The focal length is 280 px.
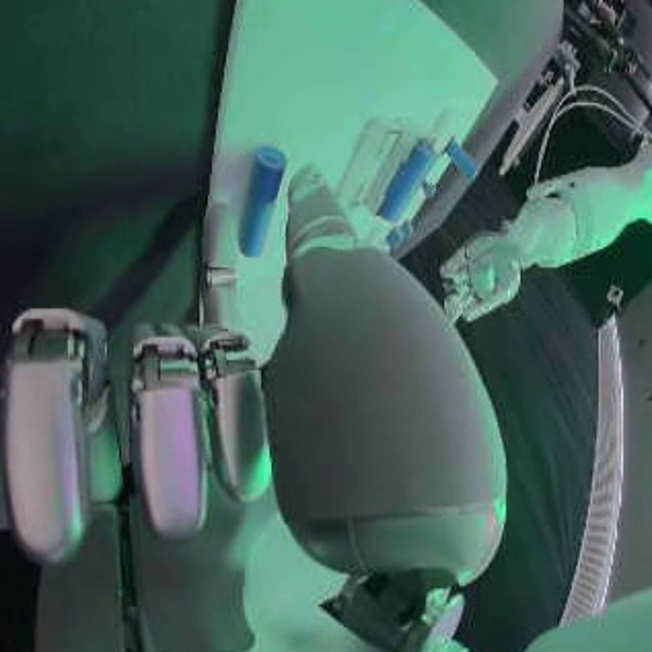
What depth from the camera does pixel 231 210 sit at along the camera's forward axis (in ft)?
0.44

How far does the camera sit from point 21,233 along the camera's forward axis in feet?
0.18

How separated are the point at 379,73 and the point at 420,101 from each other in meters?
0.07

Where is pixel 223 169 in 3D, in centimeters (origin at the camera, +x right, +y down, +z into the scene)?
(-4.4, -5.6, 10.9)

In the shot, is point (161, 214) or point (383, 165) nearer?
point (161, 214)

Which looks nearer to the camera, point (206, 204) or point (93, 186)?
point (93, 186)

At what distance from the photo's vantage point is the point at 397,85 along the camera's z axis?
152 millimetres

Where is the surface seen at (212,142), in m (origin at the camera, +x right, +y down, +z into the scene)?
(-0.045, -0.061, 0.098)

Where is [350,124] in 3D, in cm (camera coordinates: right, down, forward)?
(1.8, -9.6, 15.0)

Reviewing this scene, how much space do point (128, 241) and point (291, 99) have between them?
89 millimetres

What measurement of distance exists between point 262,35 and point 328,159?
3.46 inches

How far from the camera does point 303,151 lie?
5.47 inches

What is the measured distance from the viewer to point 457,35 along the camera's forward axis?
0.510 ft

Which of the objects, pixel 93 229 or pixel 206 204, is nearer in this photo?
pixel 93 229

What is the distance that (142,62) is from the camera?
0.180 feet

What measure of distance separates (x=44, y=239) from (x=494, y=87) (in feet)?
1.54

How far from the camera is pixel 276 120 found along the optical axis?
11.0cm

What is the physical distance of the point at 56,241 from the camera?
0.225 feet

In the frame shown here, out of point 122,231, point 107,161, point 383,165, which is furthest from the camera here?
point 383,165

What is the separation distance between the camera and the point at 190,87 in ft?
0.24

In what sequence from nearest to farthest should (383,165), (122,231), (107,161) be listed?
(107,161)
(122,231)
(383,165)

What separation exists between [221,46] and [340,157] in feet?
0.35

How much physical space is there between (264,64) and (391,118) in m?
0.12
